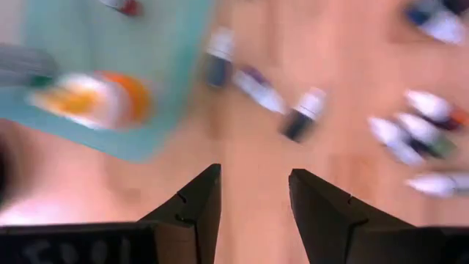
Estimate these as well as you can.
Looking down the gripper's axis, the fingertips are behind the tray seen at <157, 62> by 125 mm.
The planar move that aligns the end effector with the tray seen at <157, 62> is 81 mm left and 43 mm up.
